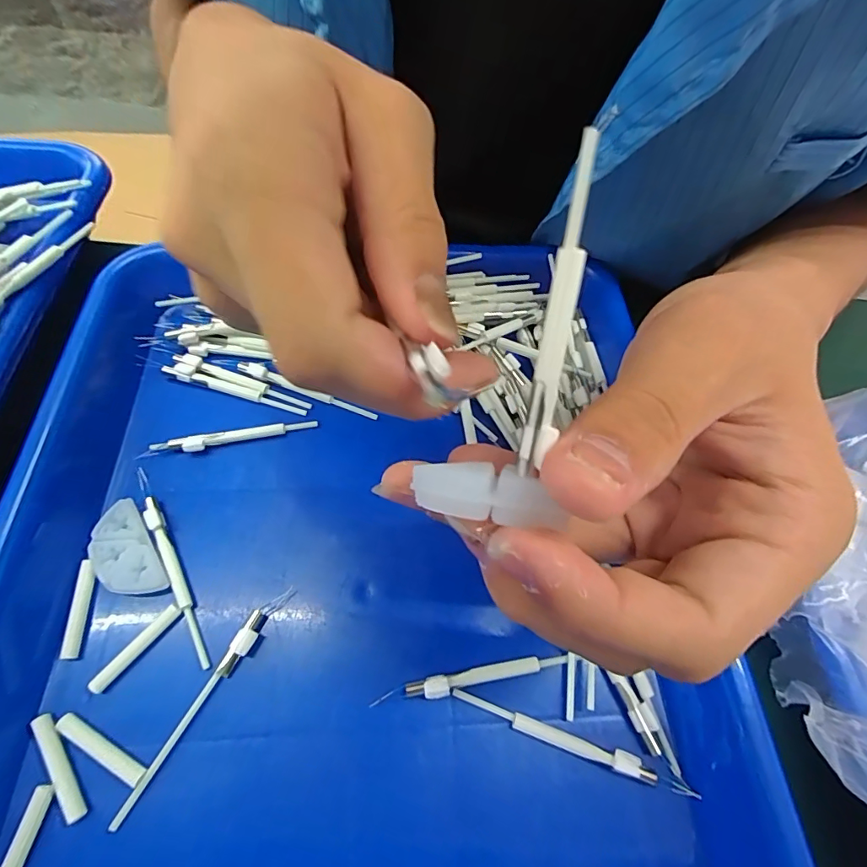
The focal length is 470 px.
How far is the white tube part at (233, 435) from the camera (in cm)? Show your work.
Edge pixels: (149, 452), (318, 421)
Actual span ≈ 7.5 cm
Span in the image = √((318 − 149)² + (452 − 421)²) = 172 px
Depth = focal length × actual span / span in the image = 470 × 7.5 / 172 = 20.5 cm
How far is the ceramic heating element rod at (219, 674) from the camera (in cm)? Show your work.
Edge pixels: (288, 591), (108, 831)
Actual span ≈ 10.2 cm
Span in the image = √((288 − 108)² + (831 − 591)²) = 300 px
Depth = focal length × actual span / span in the image = 470 × 10.2 / 300 = 16.0 cm
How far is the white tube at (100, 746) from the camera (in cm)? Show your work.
Edge pixels: (59, 718), (140, 779)
Actual span ≈ 3.2 cm
Span in the image = √((140 − 59)² + (779 − 718)²) = 101 px
Depth = focal length × actual span / span in the image = 470 × 3.2 / 101 = 14.9 cm
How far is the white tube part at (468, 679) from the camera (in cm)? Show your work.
Edge pixels: (374, 702), (567, 661)
Actual span ≈ 6.9 cm
Span in the image = √((567 − 374)² + (702 − 661)²) = 197 px
Depth = focal length × actual span / span in the image = 470 × 6.9 / 197 = 16.5 cm
